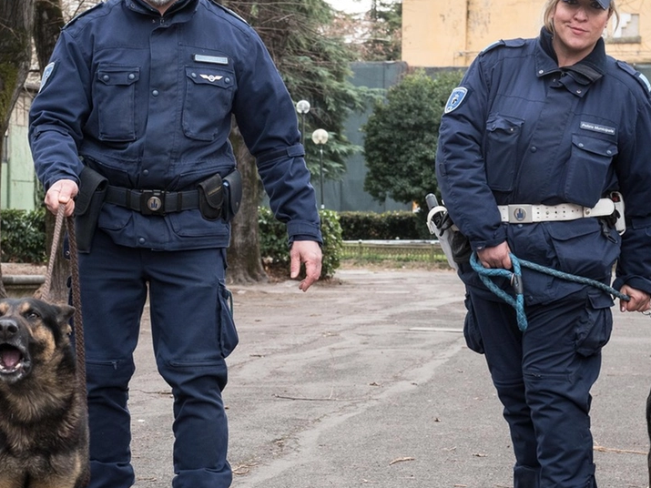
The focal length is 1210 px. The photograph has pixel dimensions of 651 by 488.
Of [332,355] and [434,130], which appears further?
[434,130]

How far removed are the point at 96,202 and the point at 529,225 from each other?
1.69 meters

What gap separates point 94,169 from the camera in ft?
15.0

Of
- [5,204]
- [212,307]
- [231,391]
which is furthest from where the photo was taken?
[5,204]

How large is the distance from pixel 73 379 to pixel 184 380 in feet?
1.53

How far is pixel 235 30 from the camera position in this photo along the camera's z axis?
4.77 m

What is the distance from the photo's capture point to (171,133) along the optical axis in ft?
14.8

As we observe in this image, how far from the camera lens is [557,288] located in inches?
186

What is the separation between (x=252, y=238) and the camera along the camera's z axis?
23.9m

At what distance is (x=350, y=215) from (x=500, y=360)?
39.8m

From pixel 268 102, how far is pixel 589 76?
1.27 m

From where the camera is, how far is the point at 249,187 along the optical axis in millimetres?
23898

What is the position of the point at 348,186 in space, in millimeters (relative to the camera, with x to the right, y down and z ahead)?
(1062, -2711, 56911)

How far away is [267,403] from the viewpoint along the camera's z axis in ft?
28.5

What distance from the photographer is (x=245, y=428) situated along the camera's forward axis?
758 cm

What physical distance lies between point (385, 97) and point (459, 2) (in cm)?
827

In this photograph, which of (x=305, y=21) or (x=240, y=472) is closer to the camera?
(x=240, y=472)

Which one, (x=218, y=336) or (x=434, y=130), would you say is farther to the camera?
(x=434, y=130)

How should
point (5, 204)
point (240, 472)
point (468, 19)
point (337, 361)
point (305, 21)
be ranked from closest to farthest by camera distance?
point (240, 472)
point (337, 361)
point (305, 21)
point (5, 204)
point (468, 19)

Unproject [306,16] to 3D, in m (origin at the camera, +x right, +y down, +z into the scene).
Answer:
(-0.43, -5.08, 27.08)

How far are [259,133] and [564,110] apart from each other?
1.21 meters

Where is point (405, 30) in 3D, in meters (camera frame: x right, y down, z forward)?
(3.96, -10.56, 60.09)

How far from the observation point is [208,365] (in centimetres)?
453
